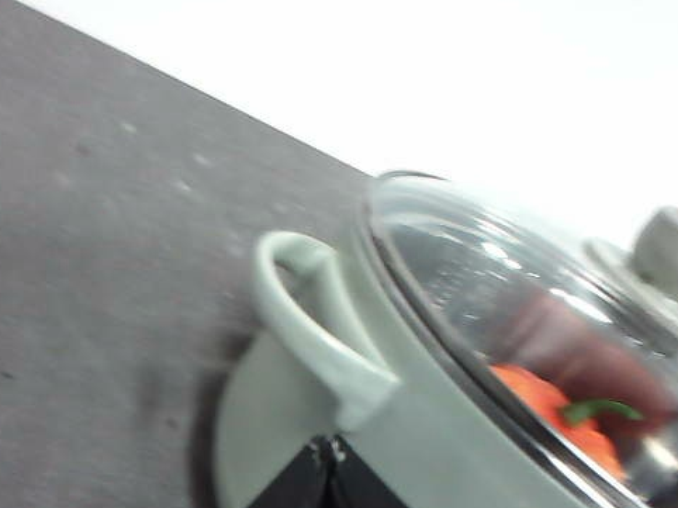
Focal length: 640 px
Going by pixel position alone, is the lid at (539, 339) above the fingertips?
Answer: Yes.
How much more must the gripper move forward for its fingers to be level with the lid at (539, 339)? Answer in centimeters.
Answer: Approximately 21.4 cm.
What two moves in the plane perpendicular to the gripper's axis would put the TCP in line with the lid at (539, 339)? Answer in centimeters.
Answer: 11.7 cm right, 5.9 cm down.
